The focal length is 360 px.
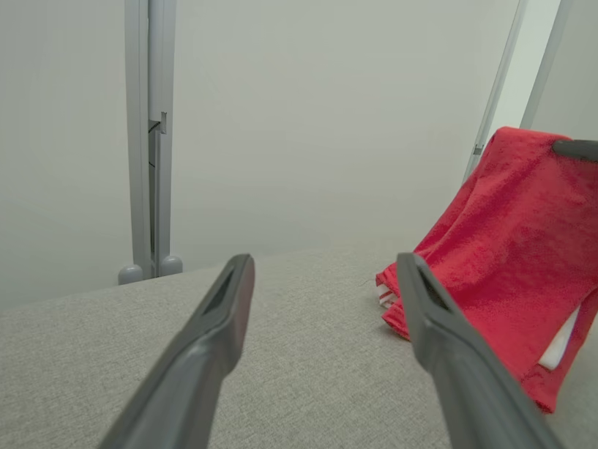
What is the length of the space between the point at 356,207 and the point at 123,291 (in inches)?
27.05

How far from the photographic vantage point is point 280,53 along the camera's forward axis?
2.187 feet

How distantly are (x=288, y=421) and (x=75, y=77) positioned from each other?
513 millimetres

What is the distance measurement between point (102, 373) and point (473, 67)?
114.1 cm

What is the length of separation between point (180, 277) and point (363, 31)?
0.640 meters

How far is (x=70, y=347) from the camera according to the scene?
0.281 m

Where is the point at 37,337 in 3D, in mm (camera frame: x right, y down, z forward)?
(-199, 86, 291)

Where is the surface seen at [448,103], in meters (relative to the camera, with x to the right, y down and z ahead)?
(0.436, -0.353, 1.012)

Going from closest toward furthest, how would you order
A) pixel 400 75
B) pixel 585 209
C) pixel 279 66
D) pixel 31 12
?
pixel 585 209
pixel 31 12
pixel 279 66
pixel 400 75

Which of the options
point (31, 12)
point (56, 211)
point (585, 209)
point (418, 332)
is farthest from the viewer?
point (56, 211)

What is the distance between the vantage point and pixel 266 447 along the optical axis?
217mm

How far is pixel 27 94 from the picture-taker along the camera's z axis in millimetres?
478

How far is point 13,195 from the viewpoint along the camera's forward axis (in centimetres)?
51.1

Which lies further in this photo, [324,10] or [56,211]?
[324,10]

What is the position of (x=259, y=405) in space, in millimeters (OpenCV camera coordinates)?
(-26, 120, 244)

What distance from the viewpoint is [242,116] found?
678 millimetres

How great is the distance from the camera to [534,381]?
272 millimetres

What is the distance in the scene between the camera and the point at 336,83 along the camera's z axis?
2.502 feet

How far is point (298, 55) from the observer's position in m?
0.688

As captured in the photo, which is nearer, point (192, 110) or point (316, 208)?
point (192, 110)

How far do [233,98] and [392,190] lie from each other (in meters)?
0.549

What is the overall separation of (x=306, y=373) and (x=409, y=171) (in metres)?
0.866

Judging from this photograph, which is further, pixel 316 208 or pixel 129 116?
pixel 316 208
